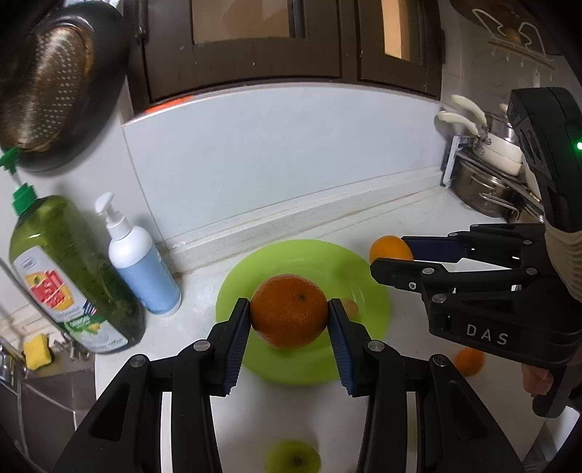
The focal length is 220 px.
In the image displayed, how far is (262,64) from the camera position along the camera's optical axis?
0.268 meters

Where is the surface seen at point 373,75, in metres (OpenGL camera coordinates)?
(0.179, 0.362, -0.344)

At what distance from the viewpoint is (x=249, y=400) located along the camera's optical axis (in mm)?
197

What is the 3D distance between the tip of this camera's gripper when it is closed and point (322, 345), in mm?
140

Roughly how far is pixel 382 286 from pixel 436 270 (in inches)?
7.37

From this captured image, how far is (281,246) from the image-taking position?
0.347 metres

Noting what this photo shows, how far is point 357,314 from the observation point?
257 millimetres

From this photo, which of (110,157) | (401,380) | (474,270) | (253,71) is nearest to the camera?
(401,380)

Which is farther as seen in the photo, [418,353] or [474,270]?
[474,270]

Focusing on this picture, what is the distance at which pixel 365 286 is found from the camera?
287mm

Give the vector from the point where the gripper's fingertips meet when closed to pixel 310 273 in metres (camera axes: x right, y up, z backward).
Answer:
(0.032, -0.004, -0.191)

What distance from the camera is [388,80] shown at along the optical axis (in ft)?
1.190

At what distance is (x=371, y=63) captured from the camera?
0.323 m

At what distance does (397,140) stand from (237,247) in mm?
390

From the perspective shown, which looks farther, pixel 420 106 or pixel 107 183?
pixel 420 106

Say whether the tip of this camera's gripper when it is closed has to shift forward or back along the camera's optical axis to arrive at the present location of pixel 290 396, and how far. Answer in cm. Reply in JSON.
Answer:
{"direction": "forward", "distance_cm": 6.9}

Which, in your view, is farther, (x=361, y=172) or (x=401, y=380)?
(x=361, y=172)

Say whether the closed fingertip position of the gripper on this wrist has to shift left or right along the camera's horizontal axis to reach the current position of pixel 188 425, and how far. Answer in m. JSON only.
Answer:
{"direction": "left", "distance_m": 0.025}

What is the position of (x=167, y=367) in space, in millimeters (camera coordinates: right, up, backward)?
(-45, -45, -66)

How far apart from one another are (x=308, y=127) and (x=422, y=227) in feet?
0.980

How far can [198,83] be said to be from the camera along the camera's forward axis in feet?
0.811

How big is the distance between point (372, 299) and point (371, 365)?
0.219 metres

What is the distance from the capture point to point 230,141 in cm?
26.9

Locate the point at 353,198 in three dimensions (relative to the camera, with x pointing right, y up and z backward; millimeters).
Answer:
(127, 95, -416)

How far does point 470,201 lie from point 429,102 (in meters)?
0.289

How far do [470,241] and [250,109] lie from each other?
0.285m

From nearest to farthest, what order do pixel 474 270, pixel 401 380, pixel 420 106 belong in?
pixel 401 380 < pixel 474 270 < pixel 420 106
